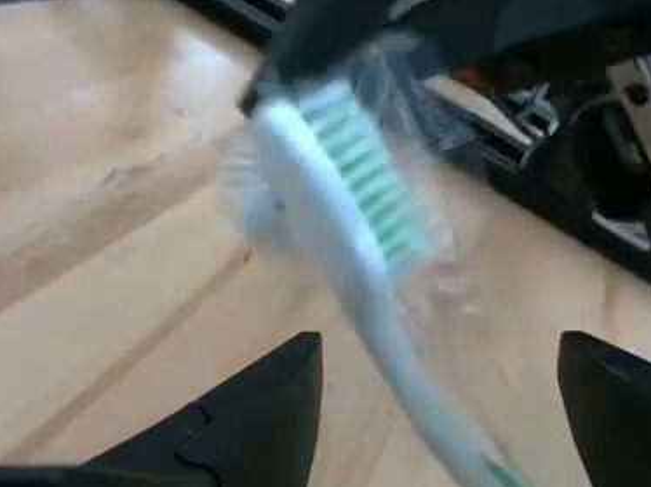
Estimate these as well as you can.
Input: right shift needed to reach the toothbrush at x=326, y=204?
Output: no
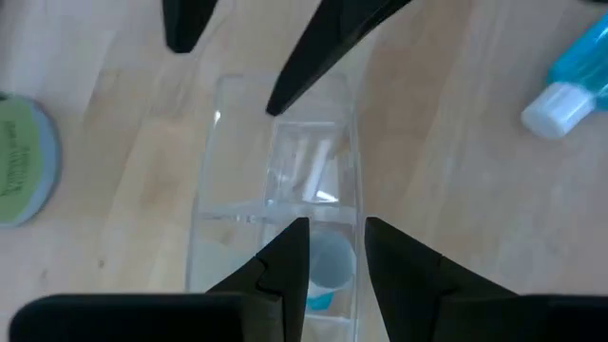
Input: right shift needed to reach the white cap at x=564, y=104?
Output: yes
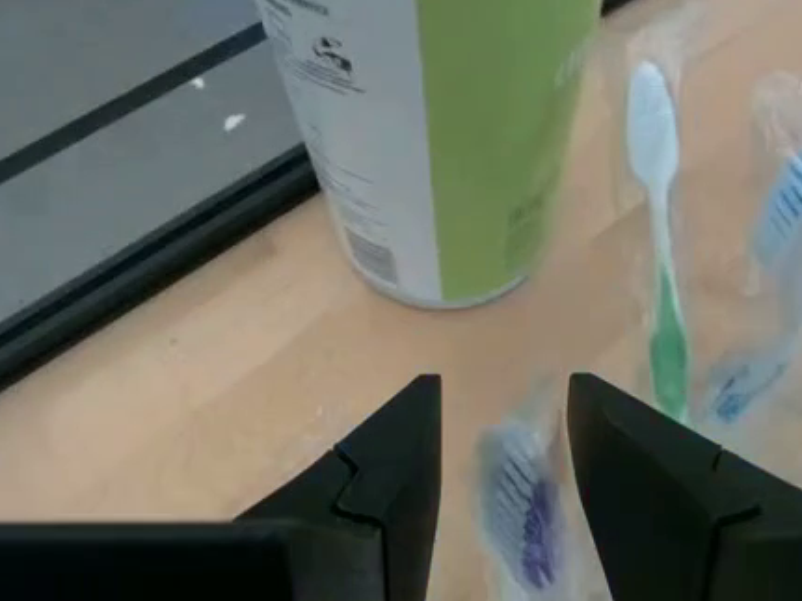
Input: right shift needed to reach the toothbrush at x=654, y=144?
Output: yes
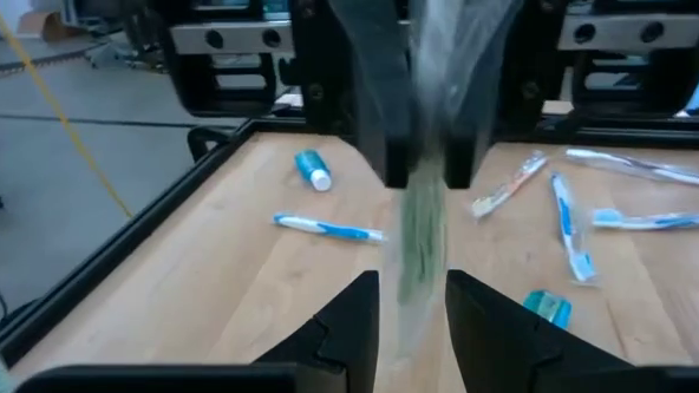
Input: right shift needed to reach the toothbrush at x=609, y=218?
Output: yes
